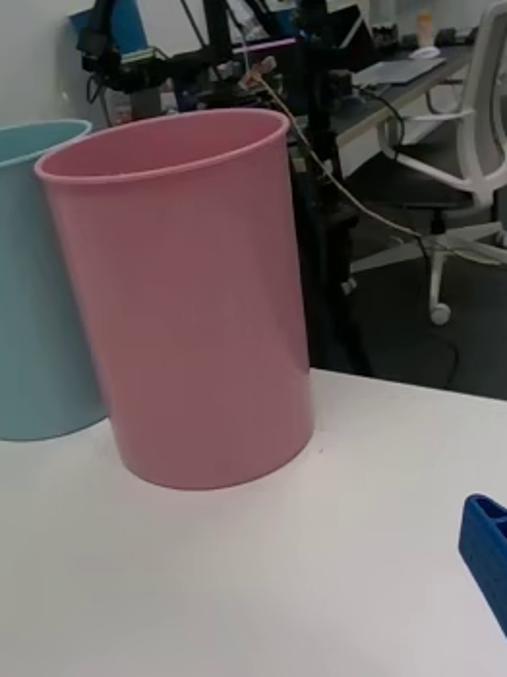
What's the depth of the spot at pixel [387, 271] in this frame?
[A] 4.4 m
[B] 1.8 m
[C] 2.9 m
[D] 1.2 m
-> [C]
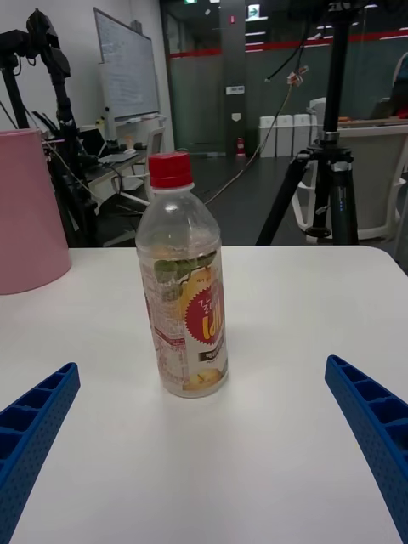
What's the depth of the spot at pixel [169, 32] in this frame?
[A] 9.1 m
[B] 6.0 m
-> [B]
